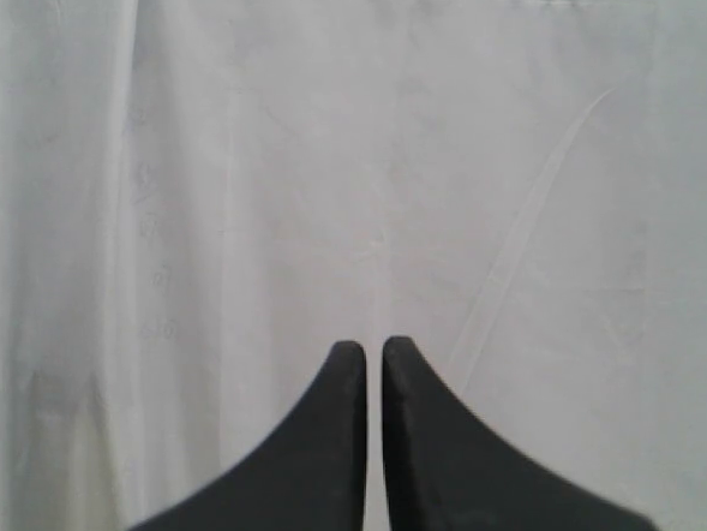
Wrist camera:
Question: The point at 621,167 from the point at 16,417, distance? (in inches) Answer in JSON.
Answer: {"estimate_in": 33.5}

Question: what is distance of the point at 667,296 to the camera
(in inches) Answer in JSON.
Answer: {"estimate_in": 26.3}

Question: Depth estimate for the point at 567,215, please. (in inches) Answer in JSON.
Answer: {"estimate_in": 27.0}

